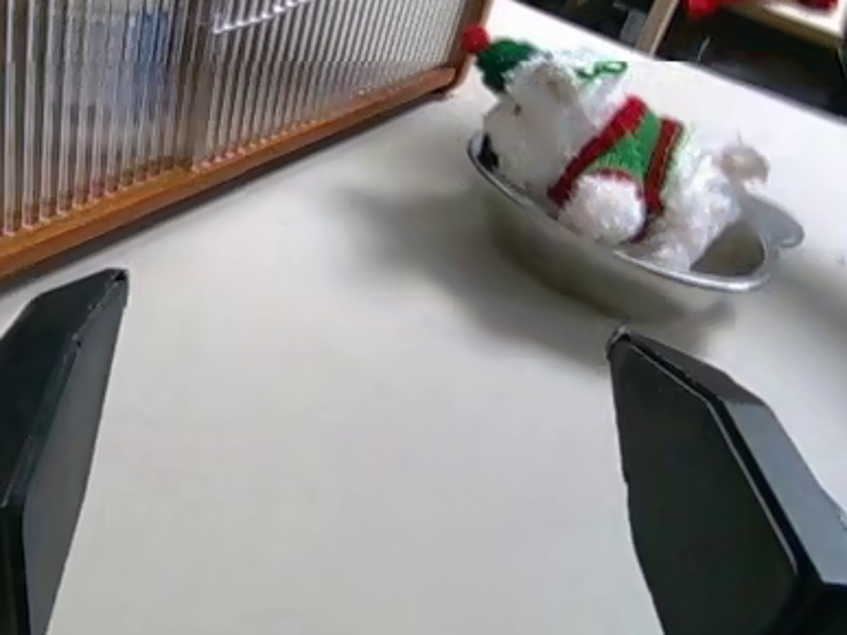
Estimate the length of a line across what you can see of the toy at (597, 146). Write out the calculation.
Actual span ≈ 12.5 cm
Opposite edges: (480, 67), (723, 230)
Span in pixels = sqrt((723 - 480)^2 + (230 - 67)^2) = 293 px
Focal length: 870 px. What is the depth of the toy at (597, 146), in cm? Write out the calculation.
Depth = focal length * actual span / span in pixels = 870 * 12.5 / 293 = 37.1 cm
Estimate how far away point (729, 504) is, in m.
0.081
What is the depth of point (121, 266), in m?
0.323
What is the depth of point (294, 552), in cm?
23.7
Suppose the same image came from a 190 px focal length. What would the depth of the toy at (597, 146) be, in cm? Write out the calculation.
Depth = focal length * actual span / span in pixels = 190 * 12.5 / 293 = 8.1 cm
